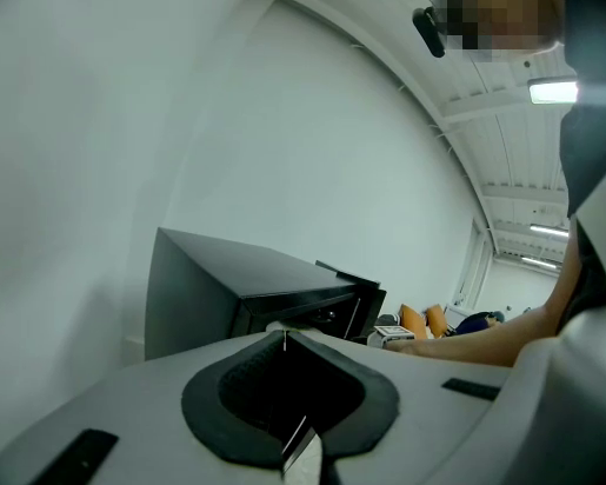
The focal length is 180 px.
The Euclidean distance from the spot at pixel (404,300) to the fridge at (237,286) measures 196.6 centimeters.
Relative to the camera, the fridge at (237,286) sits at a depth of 15.1 centimeters.
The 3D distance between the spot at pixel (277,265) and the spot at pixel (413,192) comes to 164.5 centimeters.
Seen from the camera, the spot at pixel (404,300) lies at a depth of 167.8 centimeters.
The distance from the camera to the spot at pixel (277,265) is 32.1 centimeters.
